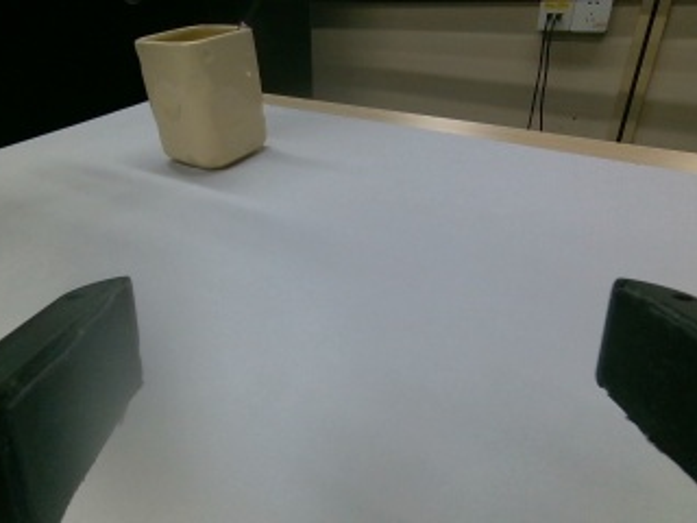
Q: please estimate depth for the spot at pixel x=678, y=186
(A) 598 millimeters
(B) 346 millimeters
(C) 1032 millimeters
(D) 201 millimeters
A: B
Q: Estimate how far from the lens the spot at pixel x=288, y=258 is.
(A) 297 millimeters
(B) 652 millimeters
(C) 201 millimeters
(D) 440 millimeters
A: A
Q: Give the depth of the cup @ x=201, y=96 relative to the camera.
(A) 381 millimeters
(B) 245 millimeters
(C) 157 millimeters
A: A
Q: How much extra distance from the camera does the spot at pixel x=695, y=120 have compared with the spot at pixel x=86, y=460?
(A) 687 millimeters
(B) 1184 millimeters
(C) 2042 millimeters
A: B
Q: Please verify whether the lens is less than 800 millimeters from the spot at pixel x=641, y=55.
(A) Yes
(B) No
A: B
